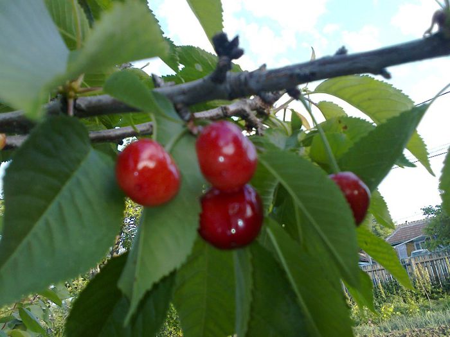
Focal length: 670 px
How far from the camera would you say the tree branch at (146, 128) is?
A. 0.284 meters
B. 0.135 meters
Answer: A
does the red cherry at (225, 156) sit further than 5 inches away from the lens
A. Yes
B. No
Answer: A
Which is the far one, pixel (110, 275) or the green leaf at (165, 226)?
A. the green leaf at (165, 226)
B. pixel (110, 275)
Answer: B
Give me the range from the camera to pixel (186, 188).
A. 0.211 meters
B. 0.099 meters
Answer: A
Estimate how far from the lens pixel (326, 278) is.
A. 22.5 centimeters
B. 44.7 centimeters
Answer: A
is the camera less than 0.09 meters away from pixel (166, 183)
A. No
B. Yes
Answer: A
